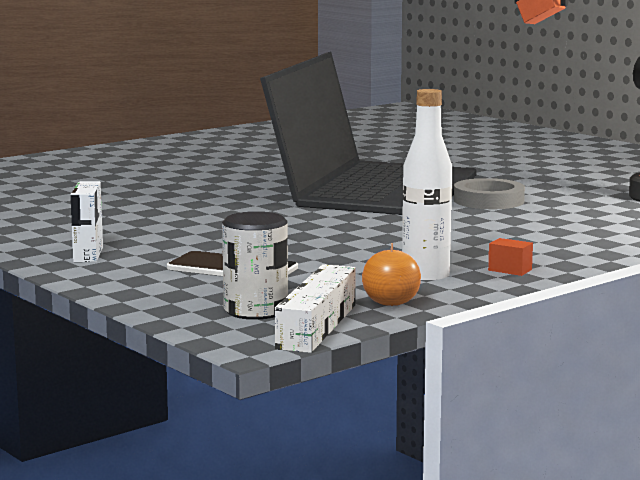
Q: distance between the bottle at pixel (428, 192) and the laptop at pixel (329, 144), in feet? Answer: 1.9
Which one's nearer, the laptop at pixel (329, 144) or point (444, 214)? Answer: point (444, 214)
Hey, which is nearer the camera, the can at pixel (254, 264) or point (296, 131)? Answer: can at pixel (254, 264)
